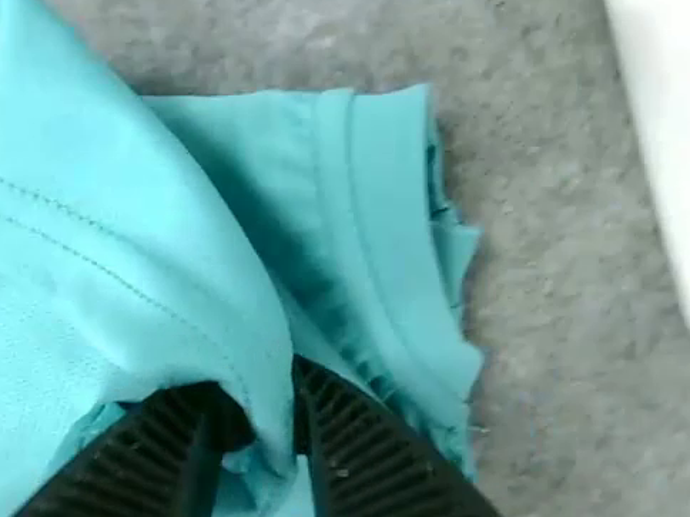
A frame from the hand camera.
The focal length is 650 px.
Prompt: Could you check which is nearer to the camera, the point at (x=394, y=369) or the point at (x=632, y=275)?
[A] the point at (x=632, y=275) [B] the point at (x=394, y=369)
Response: B

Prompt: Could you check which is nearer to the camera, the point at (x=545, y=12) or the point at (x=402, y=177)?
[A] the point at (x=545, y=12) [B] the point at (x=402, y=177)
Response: B

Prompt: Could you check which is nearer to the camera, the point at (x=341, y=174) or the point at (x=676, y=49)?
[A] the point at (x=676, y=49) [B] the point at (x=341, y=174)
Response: B

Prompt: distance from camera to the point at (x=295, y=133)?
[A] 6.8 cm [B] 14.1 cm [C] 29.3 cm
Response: B

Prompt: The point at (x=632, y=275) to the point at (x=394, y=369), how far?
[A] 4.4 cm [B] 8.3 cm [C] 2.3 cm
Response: B

